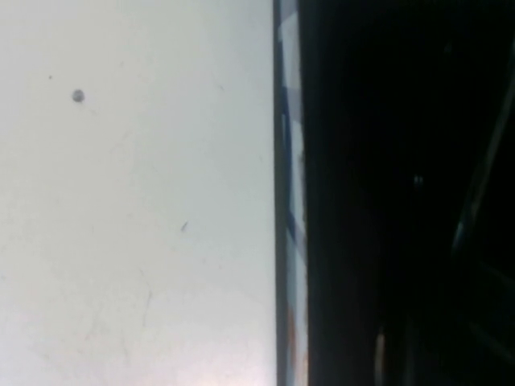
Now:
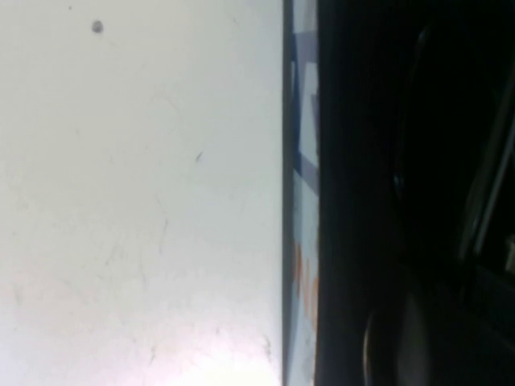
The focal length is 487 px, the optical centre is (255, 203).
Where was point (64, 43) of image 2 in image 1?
[43, 113]
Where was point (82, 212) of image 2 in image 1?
[61, 284]
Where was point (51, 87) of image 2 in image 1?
[30, 157]
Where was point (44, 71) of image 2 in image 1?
[22, 140]
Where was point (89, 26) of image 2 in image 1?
[69, 96]
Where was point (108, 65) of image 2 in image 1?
[89, 134]
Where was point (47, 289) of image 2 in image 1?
[25, 364]
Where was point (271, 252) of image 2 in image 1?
[262, 325]
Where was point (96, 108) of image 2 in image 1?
[77, 178]
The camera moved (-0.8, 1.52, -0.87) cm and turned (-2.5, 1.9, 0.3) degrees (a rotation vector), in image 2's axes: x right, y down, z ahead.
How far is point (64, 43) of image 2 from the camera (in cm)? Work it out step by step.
Match in image 1: (43, 113)
Lens distortion: small
Without the rotation = (43, 113) rotated by (2.5, -1.9, -0.3) degrees = (21, 90)
Disparity in y = 90 − 43 = 47 px
Pixels from centre = 90 − 203 = -113 px
Depth = (focal length × move down − pixels from centre × move ahead) / disparity = (487 × 1.52 − (-113) × (-0.87)) / 47 = (740.24 − 98.31) / 47 = 641.93 / 47 = 13.7 cm
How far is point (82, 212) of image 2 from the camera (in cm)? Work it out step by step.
Match in image 1: (61, 284)
Lens distortion: small
Without the rotation = (61, 284) rotated by (2.5, -1.9, -0.3) degrees = (44, 264)
Disparity in y = 264 − 212 = 52 px
Pixels from centre = 264 − 203 = 61 px
Depth = (focal length × move down − pixels from centre × move ahead) / disparity = (487 × 1.52 − 61 × (-0.87)) / 52 = (740.24 − (-53.07)) / 52 = 793.31 / 52 = 15.3 cm
